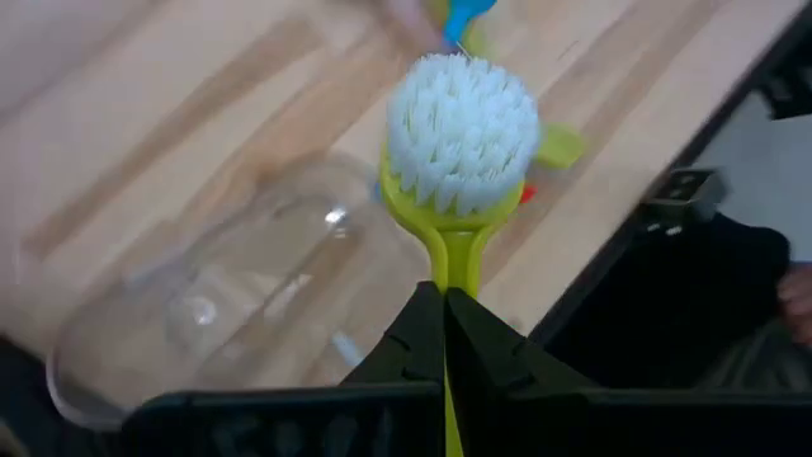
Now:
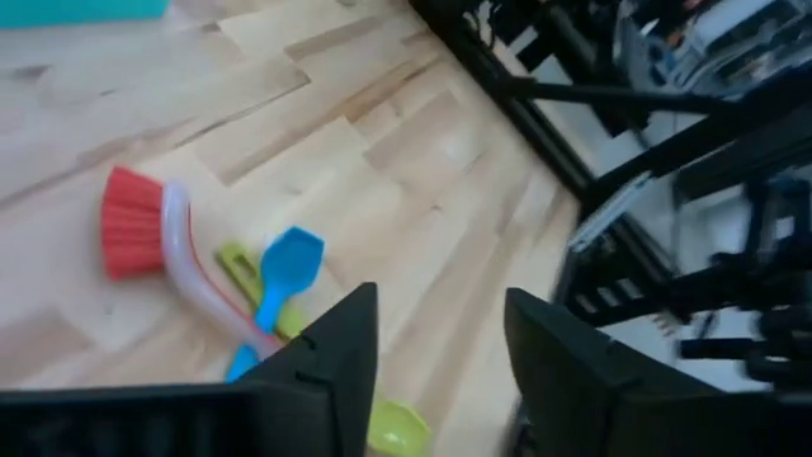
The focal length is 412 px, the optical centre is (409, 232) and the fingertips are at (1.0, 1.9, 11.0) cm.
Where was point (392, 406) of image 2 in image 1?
[557, 130]
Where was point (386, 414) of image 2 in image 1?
[551, 135]
